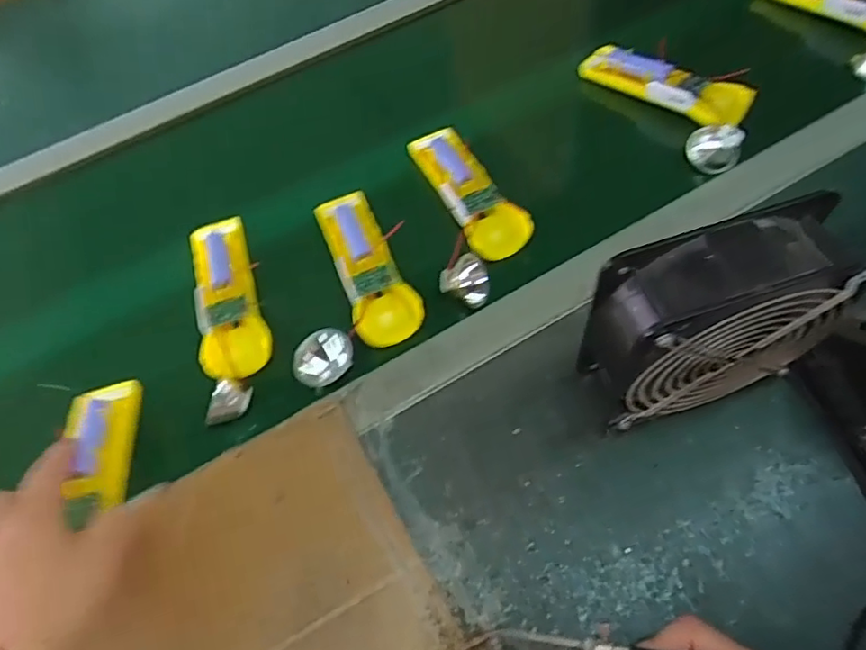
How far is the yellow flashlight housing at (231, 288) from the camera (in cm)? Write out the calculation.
Endpoints: (226, 218), (239, 379)
Actual span ≈ 13.8 cm
Apparent span = √((239 - 226)² + (379 - 218)²) = 162 px
Focal length ≈ 610 px
Depth = focal length × actual span / apparent span = 610 × 13.8 / 162 = 52.0 cm
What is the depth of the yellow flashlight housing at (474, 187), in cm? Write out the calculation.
Endpoints: (435, 131), (515, 254)
Actual span ≈ 13.2 cm
Apparent span = √((515 - 435)² + (254 - 131)²) = 147 px
Depth = focal length × actual span / apparent span = 610 × 13.2 / 147 = 54.8 cm
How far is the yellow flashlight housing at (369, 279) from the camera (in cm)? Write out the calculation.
Endpoints: (343, 196), (399, 344)
Actual span ≈ 13.6 cm
Apparent span = √((399 - 343)² + (344 - 196)²) = 158 px
Depth = focal length × actual span / apparent span = 610 × 13.6 / 158 = 52.5 cm
